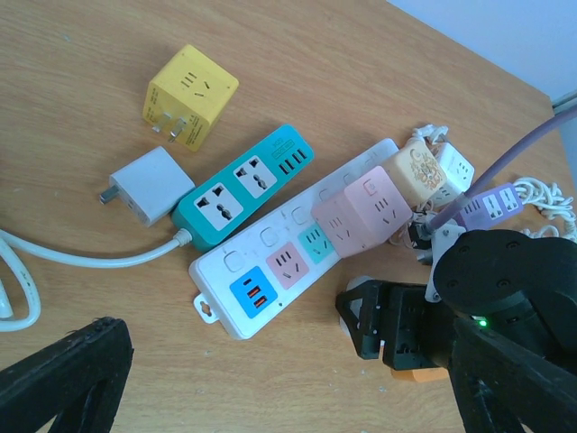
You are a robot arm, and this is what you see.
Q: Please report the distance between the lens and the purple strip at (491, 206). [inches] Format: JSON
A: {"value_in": 19.9}
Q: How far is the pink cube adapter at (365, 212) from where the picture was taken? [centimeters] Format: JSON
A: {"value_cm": 30.9}
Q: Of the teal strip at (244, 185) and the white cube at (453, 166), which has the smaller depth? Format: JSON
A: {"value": "teal strip"}
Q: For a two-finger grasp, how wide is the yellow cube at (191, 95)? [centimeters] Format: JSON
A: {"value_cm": 5.8}
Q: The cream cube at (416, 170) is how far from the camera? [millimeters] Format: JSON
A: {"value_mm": 359}
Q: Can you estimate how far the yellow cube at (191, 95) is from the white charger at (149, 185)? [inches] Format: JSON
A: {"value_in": 3.3}
